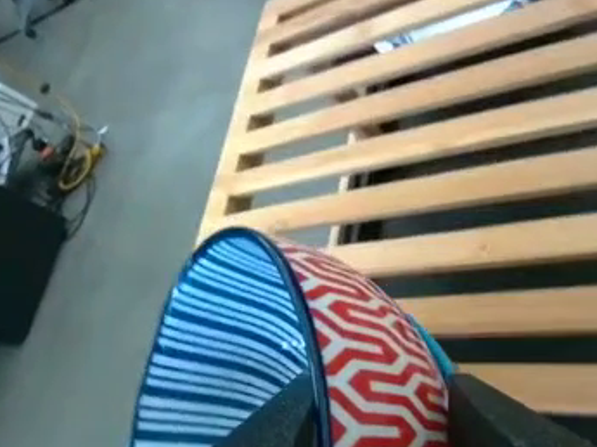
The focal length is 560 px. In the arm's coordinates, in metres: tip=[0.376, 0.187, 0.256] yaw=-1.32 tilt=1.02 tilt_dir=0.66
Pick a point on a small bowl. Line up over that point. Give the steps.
Small bowl: at (365, 397)
Going straight down, the gripper lands at: (387, 396)
Gap right in the picture ≈ 0.003 m
Gap up in the picture ≈ -0.005 m
Picture right, in the arm's axes = (cos(yaw), sin(yaw)) = (cos(-1.32), sin(-1.32)) = (0.248, -0.969)
Picture up, in the arm's axes = (-sin(yaw), cos(yaw)) = (0.969, 0.248)
Move = gap right × picture right + gap up × picture up = 0.003 × (0.248, -0.969) + (-0.005) × (0.969, 0.248) = (-0.004, -0.004) m
Target = tip + move = (0.376, 0.187) + (-0.004, -0.004) = (0.372, 0.183) m
Distance to move = √((-0.004)² + (-0.004)²) = 0.006 m
Lined up to begin with (within 0.02 m)? 0.006 < 0.02, so yes
